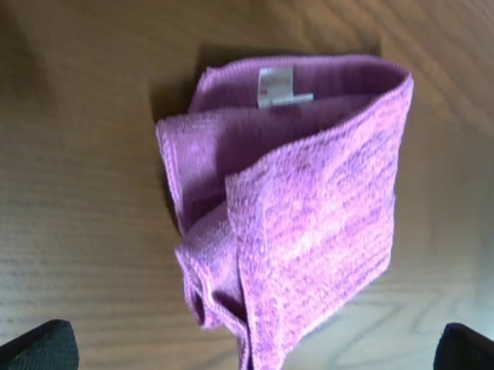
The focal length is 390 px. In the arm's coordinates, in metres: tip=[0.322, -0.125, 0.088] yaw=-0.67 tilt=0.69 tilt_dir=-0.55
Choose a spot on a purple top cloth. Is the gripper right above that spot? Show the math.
Purple top cloth: pixel (282, 171)
Where the gripper would land: (100, 212)
Gap right in the image ≈ 0.059 m
Gap up in the image ≈ 0.019 m
Image right, in the arm's axes = (cos(yaw), sin(yaw)) = (cos(-0.67), sin(-0.67)) = (0.784, -0.621)
Image up, in the arm's axes = (-sin(yaw), cos(yaw)) = (0.621, 0.784)
Move = gap right * image right + gap up * image up = 0.059 * (0.784, -0.621) + 0.019 * (0.621, 0.784) = (0.058, -0.022) m
Goal = tip + move = (0.322, -0.125) + (0.058, -0.022) = (0.380, -0.147) m
Length of the move = sqrt(0.058^2 + (-0.022)^2) = 0.062 m
Lined up (within 0.02 m)? 0.062 >= 0.02, so no
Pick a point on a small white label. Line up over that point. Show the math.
Small white label: pixel (275, 79)
Where the gripper would land: (100, 212)
Gap right in the image ≈ 0.088 m
Gap up in the image ≈ 0.051 m
Image right, in the arm's axes = (cos(yaw), sin(yaw)) = (cos(-0.67), sin(-0.67)) = (0.784, -0.621)
Image up, in the arm's axes = (-sin(yaw), cos(yaw)) = (0.621, 0.784)
Move = gap right * image right + gap up * image up = 0.088 * (0.784, -0.621) + 0.051 * (0.621, 0.784) = (0.101, -0.015) m
Goal = tip + move = (0.322, -0.125) + (0.101, -0.015) = (0.423, -0.140) m
Length of the move = sqrt(0.101^2 + (-0.015)^2) = 0.102 m
Lined up to begin with (within 0.02 m)? 0.102 >= 0.02, so no
